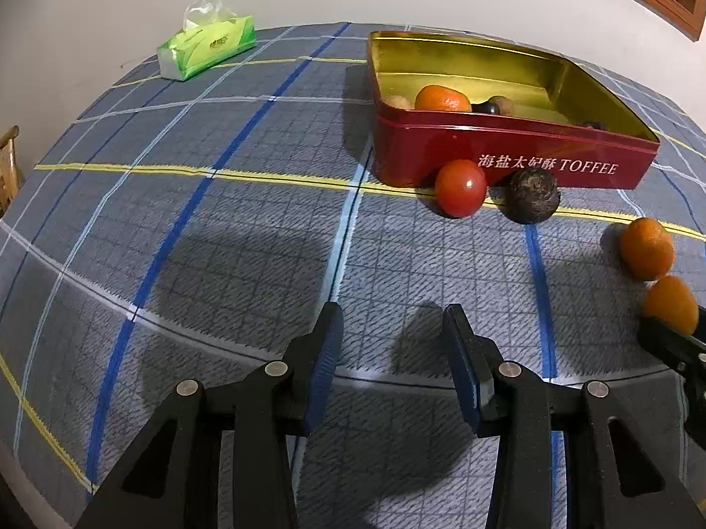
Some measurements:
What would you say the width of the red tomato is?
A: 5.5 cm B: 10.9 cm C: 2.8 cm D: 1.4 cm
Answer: C: 2.8 cm
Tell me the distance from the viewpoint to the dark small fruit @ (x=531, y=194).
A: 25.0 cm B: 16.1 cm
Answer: B: 16.1 cm
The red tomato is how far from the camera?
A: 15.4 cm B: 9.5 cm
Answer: A: 15.4 cm
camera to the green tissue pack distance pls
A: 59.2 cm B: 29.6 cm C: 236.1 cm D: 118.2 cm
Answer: B: 29.6 cm
